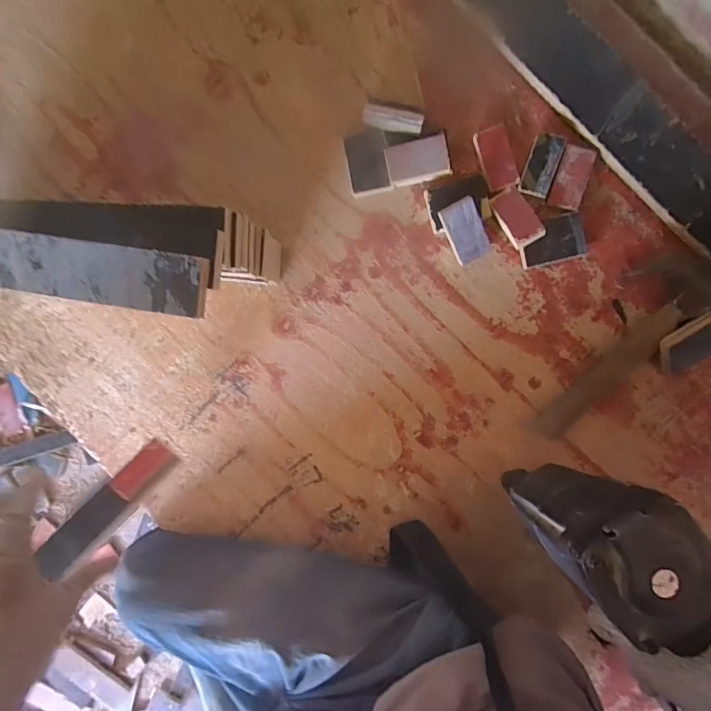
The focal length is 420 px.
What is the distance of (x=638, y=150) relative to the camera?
43.9cm

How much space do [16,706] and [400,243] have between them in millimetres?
503

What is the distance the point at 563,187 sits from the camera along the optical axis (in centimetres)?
44.5

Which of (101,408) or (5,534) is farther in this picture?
(101,408)

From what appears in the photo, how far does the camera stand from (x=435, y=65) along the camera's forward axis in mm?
452

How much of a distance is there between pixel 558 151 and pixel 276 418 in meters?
0.438

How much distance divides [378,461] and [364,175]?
0.333m

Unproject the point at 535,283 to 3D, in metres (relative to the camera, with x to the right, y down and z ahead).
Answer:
(0.202, -0.081, 0.473)

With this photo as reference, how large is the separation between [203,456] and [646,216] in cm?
58.7

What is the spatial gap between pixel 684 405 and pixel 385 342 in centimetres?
34.3

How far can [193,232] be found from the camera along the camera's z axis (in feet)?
1.136

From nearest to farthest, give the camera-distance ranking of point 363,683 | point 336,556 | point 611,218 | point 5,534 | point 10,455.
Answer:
point 5,534
point 363,683
point 611,218
point 336,556
point 10,455

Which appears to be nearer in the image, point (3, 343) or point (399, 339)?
point (399, 339)

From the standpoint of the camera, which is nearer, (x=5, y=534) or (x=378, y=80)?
(x=5, y=534)

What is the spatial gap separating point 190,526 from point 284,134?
50.1cm

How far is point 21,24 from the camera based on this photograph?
0.501 m

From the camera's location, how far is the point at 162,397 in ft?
1.755

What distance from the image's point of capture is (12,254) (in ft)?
1.094

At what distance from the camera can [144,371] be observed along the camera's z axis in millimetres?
535

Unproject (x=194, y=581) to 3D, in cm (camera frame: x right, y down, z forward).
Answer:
(-19.2, 27.0, 50.3)

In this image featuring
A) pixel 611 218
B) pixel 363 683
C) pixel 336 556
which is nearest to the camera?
pixel 363 683

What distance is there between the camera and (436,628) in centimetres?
41.8

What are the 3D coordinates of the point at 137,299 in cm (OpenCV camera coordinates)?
(-17.3, -4.4, 33.1)
